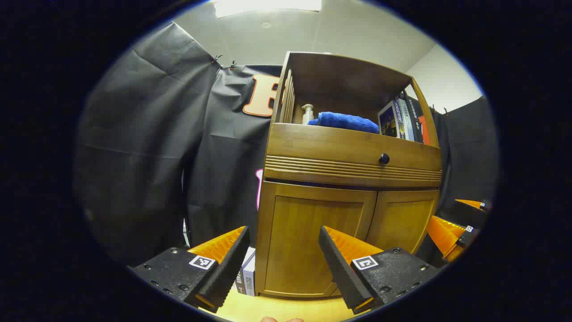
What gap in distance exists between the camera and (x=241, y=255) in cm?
10.3

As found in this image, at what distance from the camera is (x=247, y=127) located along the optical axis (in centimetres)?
68.6

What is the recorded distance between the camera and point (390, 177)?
274 millimetres

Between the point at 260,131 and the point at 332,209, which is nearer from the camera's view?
the point at 332,209

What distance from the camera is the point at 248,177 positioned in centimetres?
66.7

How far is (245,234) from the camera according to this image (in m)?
0.128

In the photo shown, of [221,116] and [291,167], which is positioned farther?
[221,116]

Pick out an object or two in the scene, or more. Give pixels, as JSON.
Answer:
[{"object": "bright ceiling light panel", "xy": [267, 6]}, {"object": "white ceiling", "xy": [339, 31]}]

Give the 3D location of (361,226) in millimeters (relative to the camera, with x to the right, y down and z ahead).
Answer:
(178, 172, 274)

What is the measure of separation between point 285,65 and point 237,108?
39.5cm

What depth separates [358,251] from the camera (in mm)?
84

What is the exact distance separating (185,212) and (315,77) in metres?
0.926

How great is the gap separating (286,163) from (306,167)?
4.2cm

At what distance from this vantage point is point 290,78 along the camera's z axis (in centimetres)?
54.7

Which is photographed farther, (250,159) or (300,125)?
(250,159)

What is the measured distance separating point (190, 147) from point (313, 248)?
0.596 meters

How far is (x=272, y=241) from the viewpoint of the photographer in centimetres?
28.6

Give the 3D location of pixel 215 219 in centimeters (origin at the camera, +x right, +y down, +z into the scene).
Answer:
(-33.9, 30.8, 57.3)
